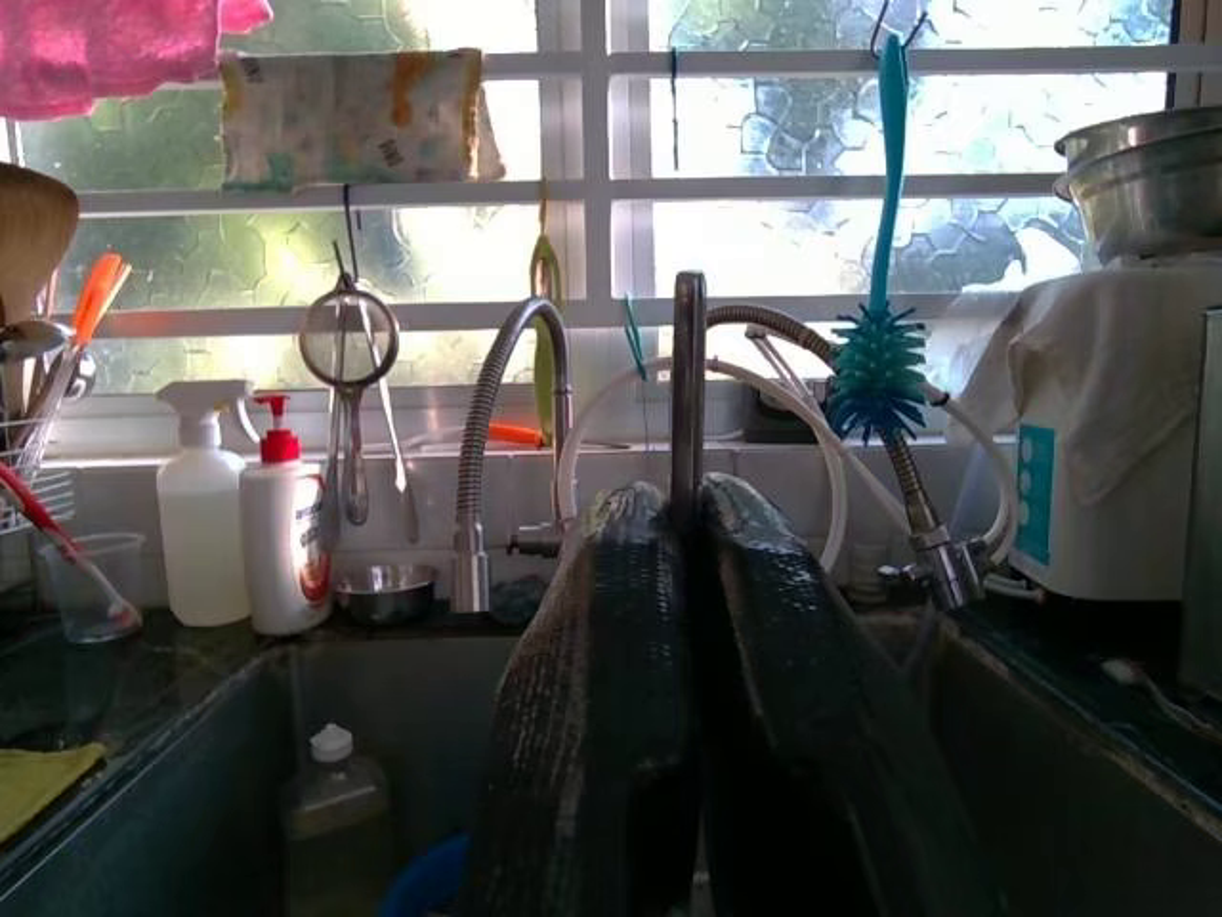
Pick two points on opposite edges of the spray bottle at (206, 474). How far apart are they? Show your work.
Real span ≈ 19.3 cm
Endpoints: (206, 381), (206, 625)
Span in pixels = 625 − 381 = 244 px
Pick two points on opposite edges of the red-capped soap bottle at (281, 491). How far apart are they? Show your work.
Real span ≈ 18.2 cm
Endpoints: (275, 395), (292, 631)
Span in pixels = √((292 − 275)² + (631 − 395)²) = 237 px
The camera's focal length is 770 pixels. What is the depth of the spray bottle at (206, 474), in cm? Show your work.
Distance from the camera = focal length × real span ÷ span in pixels = 770 × 19.3 ÷ 244 = 60.9 cm
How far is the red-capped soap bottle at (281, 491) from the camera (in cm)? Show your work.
Distance from the camera = focal length × real span ÷ span in pixels = 770 × 18.2 ÷ 237 = 59.1 cm
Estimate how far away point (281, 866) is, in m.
0.547
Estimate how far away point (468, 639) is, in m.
0.595
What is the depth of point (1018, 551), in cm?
59.7
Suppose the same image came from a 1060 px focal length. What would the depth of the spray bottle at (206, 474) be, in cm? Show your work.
Distance from the camera = focal length × real span ÷ span in pixels = 1060 × 19.3 ÷ 244 = 83.8 cm
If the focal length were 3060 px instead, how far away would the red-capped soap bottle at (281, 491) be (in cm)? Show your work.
Distance from the camera = focal length × real span ÷ span in pixels = 3060 × 18.2 ÷ 237 = 235.0 cm
